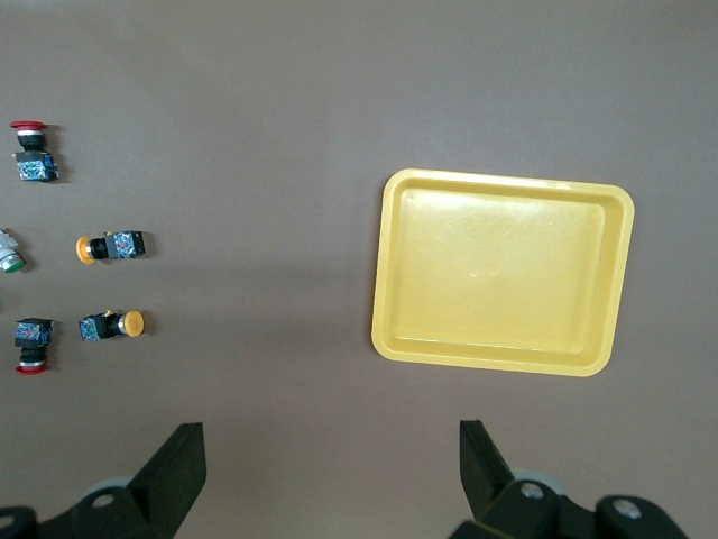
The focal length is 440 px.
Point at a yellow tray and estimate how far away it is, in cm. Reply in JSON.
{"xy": [499, 272], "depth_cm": 61.3}
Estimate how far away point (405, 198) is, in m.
0.604
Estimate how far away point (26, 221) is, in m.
0.631
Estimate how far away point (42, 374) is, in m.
0.662
